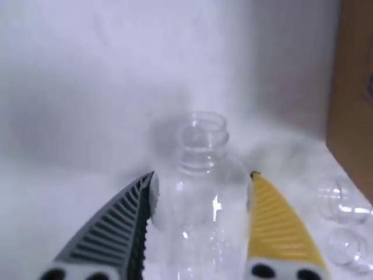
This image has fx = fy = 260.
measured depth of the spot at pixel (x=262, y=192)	4 inches
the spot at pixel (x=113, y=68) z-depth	4 inches
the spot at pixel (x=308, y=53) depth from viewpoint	4 inches
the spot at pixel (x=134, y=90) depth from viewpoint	4 inches
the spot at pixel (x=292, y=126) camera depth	4 inches
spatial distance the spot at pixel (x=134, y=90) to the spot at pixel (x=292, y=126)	3 inches
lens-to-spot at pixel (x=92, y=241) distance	3 inches
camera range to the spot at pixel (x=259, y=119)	4 inches
